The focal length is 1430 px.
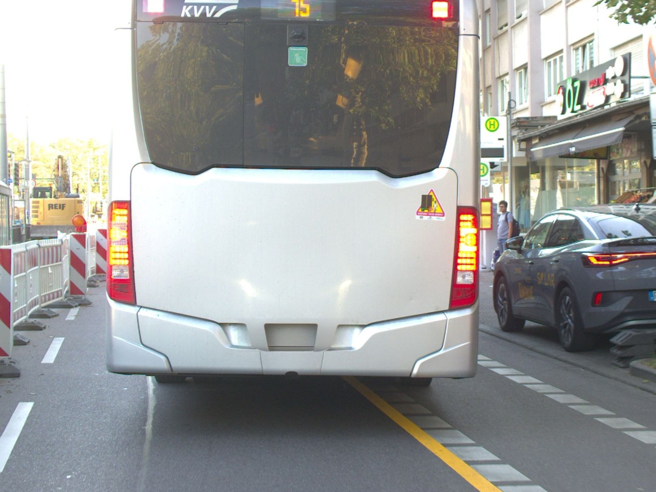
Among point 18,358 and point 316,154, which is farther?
point 18,358

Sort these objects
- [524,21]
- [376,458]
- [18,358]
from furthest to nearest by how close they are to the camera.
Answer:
[524,21], [18,358], [376,458]

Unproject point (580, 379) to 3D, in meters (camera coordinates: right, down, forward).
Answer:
(2.44, 1.28, 13.79)

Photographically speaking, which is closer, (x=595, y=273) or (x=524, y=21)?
(x=595, y=273)

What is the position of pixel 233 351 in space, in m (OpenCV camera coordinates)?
(-0.61, 0.68, 9.26)

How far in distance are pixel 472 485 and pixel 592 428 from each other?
257cm

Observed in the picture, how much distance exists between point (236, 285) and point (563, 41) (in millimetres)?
35246

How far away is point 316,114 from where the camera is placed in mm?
9177

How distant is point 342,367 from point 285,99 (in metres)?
1.76

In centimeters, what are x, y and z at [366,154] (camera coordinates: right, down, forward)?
(25, -59, 921)

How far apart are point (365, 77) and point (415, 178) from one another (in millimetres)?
722

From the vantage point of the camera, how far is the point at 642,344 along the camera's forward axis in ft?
46.1

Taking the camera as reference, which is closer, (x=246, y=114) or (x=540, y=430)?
(x=246, y=114)

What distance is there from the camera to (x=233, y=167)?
9277mm

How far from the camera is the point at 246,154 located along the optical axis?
916 cm

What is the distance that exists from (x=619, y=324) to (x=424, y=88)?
645 centimetres

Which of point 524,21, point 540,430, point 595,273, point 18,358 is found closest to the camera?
point 540,430

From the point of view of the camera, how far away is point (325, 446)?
9636 mm

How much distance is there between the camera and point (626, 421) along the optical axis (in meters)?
10.9

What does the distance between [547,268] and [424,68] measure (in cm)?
804

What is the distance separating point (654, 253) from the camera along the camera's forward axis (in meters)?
14.8

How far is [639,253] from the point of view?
14855 millimetres

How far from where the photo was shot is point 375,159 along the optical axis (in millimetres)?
9231
